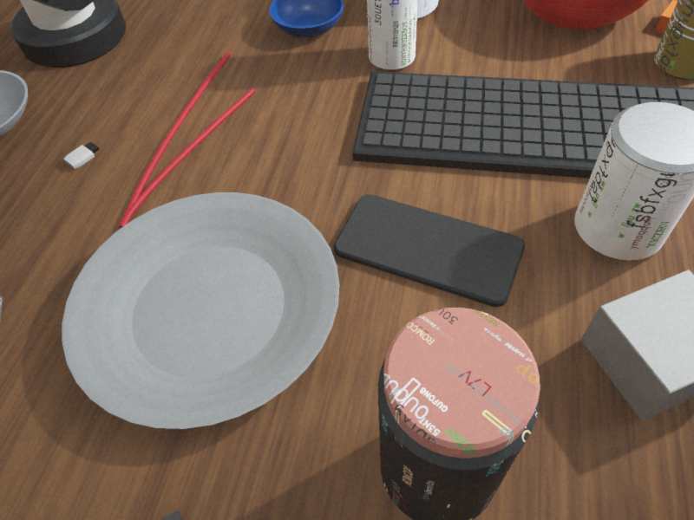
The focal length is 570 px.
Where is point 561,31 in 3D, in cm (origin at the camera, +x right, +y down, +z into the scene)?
(25.3, -27.0, 67.1)

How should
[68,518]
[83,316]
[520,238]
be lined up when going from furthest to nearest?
1. [520,238]
2. [83,316]
3. [68,518]

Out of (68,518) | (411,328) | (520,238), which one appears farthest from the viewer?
(520,238)

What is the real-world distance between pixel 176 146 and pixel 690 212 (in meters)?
0.49

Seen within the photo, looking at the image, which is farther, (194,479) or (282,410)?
(282,410)

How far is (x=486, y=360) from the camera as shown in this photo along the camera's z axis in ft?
0.87

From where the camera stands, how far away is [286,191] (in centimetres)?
54.4

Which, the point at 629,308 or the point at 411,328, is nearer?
the point at 411,328

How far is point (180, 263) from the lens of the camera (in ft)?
1.62

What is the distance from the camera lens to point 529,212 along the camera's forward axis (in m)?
0.51

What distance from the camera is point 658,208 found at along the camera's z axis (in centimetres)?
41.7

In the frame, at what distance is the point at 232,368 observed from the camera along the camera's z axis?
1.419 feet

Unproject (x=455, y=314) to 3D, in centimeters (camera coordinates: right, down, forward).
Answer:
(5.4, 2.7, 28.1)

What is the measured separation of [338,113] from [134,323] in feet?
0.99

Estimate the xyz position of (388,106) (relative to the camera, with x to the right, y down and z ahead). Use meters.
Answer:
(0.043, -0.159, 0.588)

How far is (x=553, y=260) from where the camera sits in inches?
18.87

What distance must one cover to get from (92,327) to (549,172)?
0.42 metres

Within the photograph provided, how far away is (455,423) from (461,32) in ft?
1.84

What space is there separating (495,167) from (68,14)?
52.2cm

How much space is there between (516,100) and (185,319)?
386 millimetres

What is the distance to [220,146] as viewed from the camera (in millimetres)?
588

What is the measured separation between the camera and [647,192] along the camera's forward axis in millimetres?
408

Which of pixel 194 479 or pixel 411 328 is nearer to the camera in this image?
pixel 411 328
